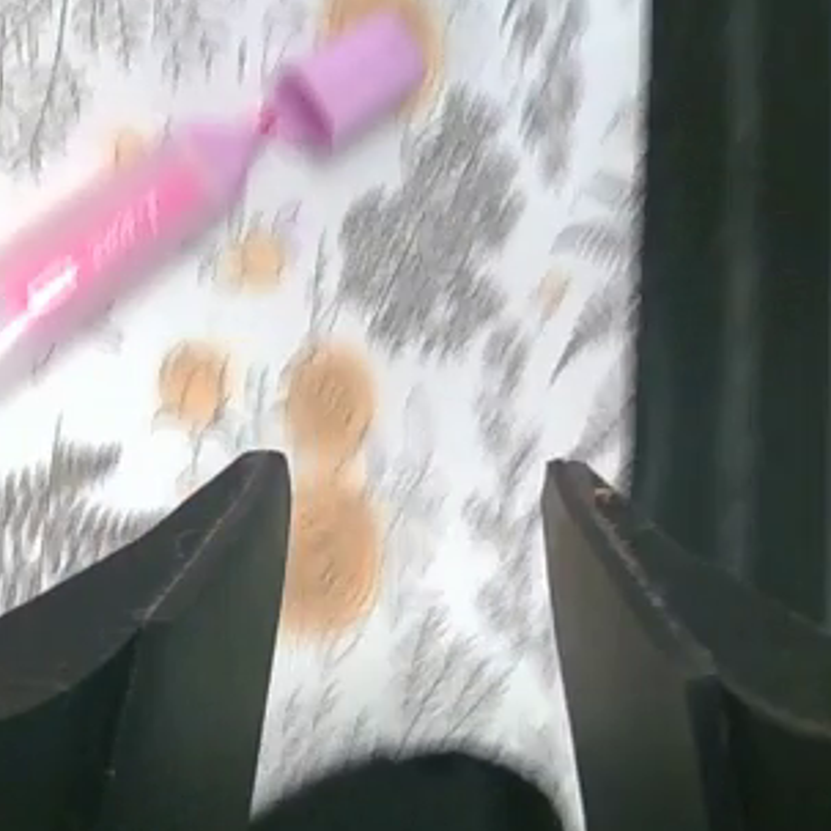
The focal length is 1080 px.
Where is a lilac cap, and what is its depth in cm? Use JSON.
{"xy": [368, 69], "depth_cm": 28.9}
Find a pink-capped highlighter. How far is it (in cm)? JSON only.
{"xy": [56, 275], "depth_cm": 24.2}
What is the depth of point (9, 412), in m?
0.24
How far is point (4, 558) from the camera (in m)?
0.23
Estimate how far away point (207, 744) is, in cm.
10.4
